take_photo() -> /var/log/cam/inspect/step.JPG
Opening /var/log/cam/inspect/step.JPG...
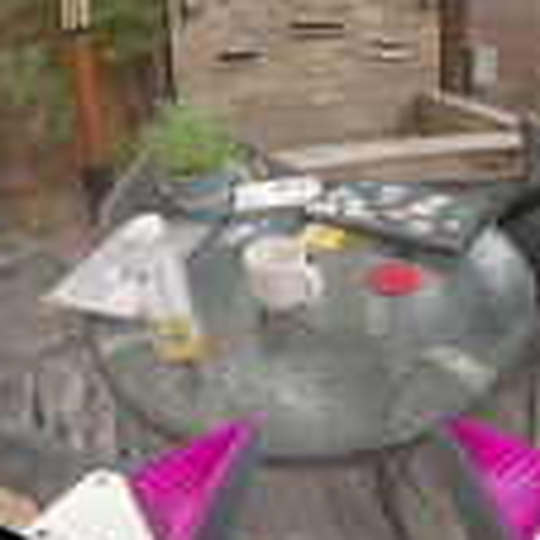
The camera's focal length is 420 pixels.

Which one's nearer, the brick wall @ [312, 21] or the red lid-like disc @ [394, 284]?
the red lid-like disc
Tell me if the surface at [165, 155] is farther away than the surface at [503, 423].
no
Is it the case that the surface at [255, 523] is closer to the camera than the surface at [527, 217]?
no
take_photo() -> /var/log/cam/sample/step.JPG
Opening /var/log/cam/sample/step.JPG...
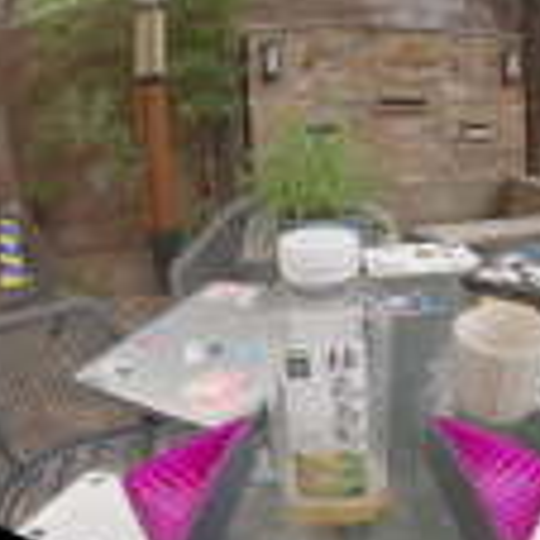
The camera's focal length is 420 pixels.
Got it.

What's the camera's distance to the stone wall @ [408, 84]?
3.12m
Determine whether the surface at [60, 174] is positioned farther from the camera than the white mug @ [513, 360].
yes
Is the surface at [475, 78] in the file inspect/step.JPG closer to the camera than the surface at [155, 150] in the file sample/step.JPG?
no
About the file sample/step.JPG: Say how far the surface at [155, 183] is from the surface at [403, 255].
2.02m
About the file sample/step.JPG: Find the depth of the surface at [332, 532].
0.26m
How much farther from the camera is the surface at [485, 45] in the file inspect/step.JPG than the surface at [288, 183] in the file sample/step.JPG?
2.67m
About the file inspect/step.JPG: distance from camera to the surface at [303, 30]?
3.18m
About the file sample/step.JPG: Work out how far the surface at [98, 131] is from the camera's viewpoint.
2.48m
